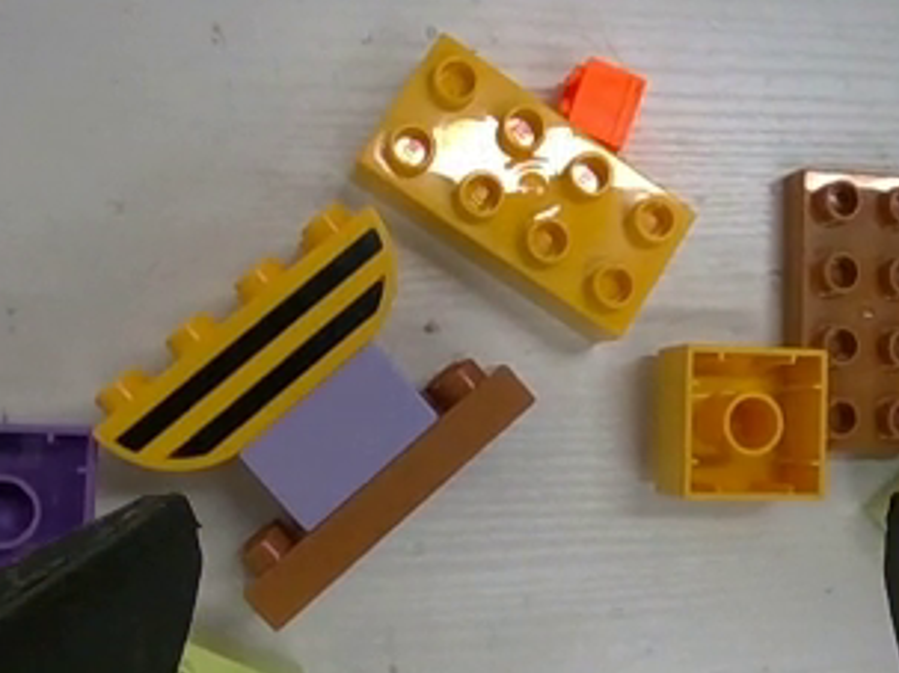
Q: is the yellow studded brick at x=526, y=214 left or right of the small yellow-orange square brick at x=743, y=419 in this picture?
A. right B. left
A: B. left
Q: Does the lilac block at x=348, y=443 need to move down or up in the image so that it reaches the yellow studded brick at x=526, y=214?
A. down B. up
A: B. up
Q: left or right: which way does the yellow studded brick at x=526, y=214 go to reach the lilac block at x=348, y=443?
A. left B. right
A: A. left
